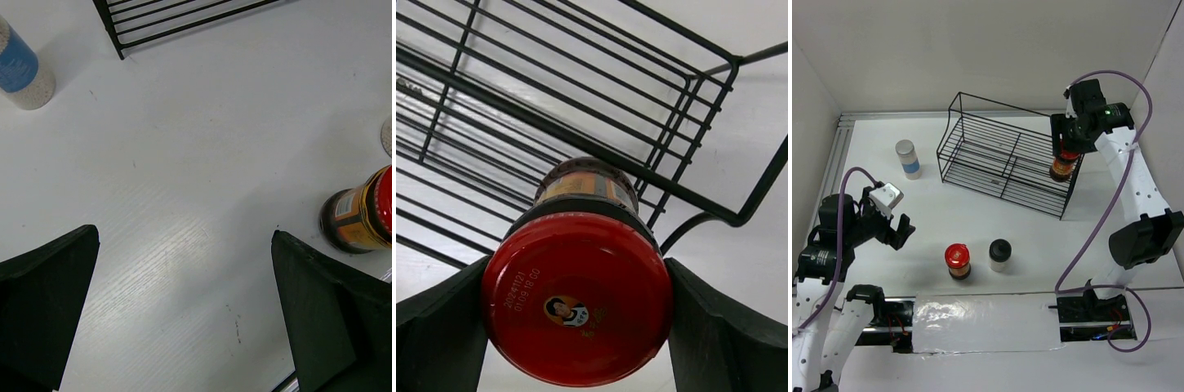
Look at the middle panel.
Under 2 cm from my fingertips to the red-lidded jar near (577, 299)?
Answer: no
